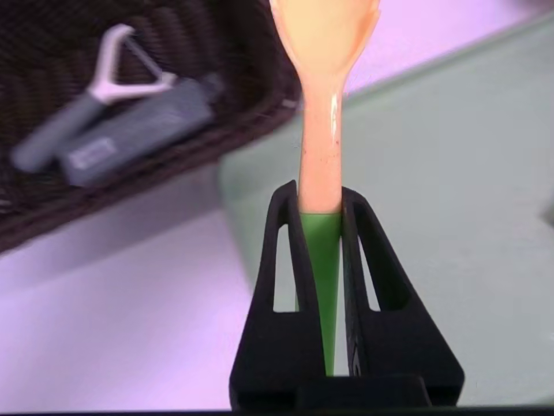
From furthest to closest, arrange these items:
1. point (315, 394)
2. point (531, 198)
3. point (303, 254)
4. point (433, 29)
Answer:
point (433, 29) > point (531, 198) > point (303, 254) > point (315, 394)

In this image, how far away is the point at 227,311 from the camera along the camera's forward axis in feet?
0.991

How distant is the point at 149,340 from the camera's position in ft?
1.022

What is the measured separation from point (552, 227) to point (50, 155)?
38.9 centimetres

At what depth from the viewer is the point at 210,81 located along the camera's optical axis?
0.294 metres

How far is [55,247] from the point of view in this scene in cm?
33.3

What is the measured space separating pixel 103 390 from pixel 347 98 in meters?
0.316

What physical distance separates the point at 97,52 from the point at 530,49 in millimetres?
353

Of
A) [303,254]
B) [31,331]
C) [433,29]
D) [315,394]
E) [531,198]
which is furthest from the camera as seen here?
[31,331]

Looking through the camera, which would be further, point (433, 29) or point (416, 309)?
point (433, 29)

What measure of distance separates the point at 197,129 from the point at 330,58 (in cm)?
20.7

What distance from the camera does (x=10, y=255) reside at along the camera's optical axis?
0.341 m

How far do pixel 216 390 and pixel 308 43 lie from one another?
10.97 inches

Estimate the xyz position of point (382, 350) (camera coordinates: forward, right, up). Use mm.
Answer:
(66, 19, -26)

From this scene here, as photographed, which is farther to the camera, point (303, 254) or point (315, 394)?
point (303, 254)

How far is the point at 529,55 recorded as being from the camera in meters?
0.276

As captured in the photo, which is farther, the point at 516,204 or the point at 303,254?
the point at 516,204

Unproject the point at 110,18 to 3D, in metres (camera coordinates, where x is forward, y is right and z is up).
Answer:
(0.313, -0.138, 0.157)

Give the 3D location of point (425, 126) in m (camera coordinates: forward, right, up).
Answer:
(0.286, 0.116, 0.064)

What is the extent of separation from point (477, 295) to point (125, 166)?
0.950 ft

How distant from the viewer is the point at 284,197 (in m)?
0.109

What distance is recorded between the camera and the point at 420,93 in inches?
11.36

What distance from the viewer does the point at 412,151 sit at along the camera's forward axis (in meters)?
0.286
